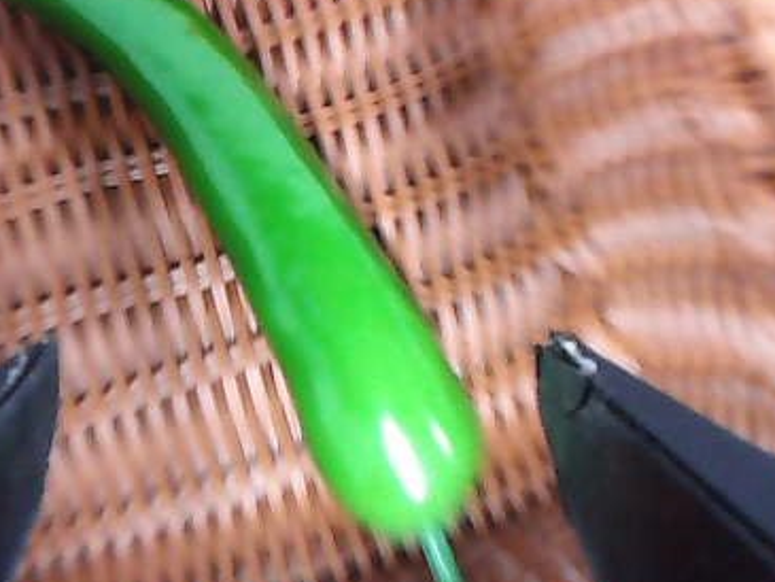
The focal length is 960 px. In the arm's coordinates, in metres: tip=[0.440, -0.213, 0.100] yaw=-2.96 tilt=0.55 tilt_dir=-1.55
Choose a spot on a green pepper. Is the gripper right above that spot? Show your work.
Green pepper: pixel (243, 183)
Going straight down, the gripper lands at: (278, 364)
Gap right in the image: about -0.007 m
Gap up in the image: about 0.033 m
Image right, in the arm's axes = (cos(yaw), sin(yaw)) = (cos(-2.96), sin(-2.96)) = (-0.984, -0.181)
Image up, in the arm's axes = (-sin(yaw), cos(yaw)) = (0.181, -0.984)
Move = gap right * image right + gap up * image up = -0.007 * (-0.984, -0.181) + 0.033 * (0.181, -0.984) = (0.013, -0.031) m
Target = tip + move = (0.440, -0.213) + (0.013, -0.031) = (0.453, -0.244) m
Distance to move = sqrt(0.013^2 + (-0.031)^2) = 0.034 m
Lined up (within 0.02 m)? 0.034 >= 0.02, so no
